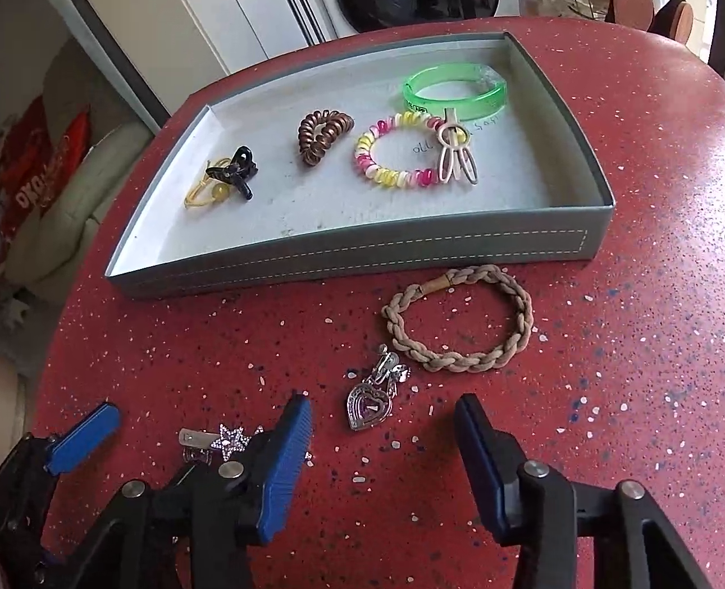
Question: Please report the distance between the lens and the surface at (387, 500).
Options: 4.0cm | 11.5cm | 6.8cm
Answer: 11.5cm

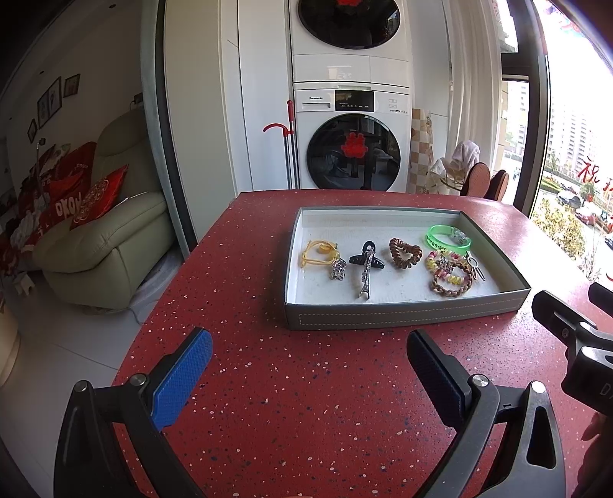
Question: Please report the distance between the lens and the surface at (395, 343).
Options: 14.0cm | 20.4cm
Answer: 20.4cm

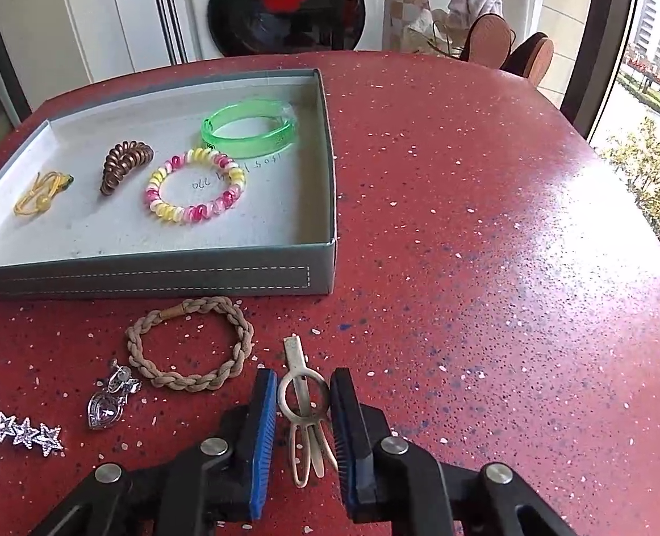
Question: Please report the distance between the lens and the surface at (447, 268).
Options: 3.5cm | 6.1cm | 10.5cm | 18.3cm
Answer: 18.3cm

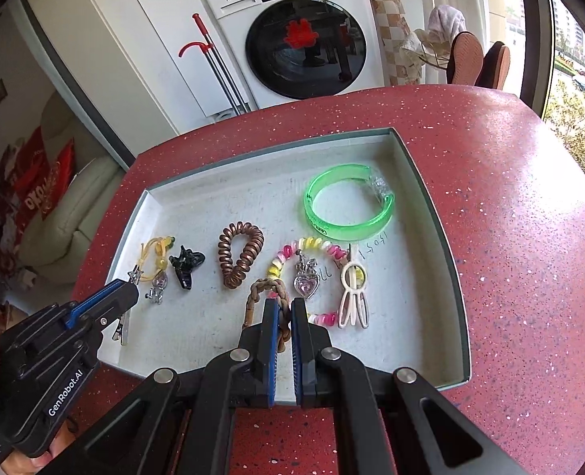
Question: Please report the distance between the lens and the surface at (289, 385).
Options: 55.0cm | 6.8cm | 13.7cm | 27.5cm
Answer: 13.7cm

